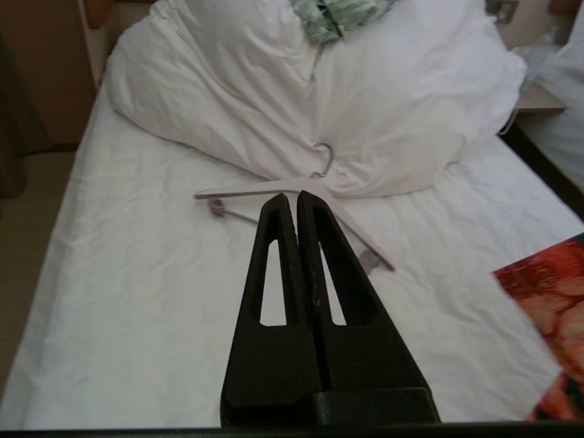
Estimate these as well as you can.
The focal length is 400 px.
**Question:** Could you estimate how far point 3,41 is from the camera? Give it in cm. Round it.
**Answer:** I'd estimate 134 centimeters.

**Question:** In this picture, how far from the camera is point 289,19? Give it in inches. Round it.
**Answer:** 31 inches, roughly.

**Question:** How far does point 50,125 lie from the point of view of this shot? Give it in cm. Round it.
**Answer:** Roughly 160 centimeters from the viewpoint.

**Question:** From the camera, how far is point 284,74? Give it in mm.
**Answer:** Maybe 826 millimeters.

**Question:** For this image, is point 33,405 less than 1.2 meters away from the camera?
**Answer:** Yep

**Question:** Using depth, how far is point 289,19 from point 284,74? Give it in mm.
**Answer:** It's about 103 millimeters.

